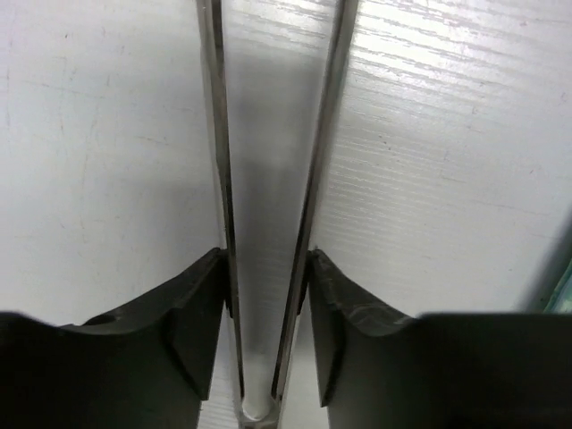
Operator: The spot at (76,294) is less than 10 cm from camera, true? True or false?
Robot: False.
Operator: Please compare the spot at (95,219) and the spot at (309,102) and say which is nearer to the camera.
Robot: The spot at (309,102).
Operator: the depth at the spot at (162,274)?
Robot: 15.7 cm.
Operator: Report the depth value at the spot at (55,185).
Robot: 14.2 cm.
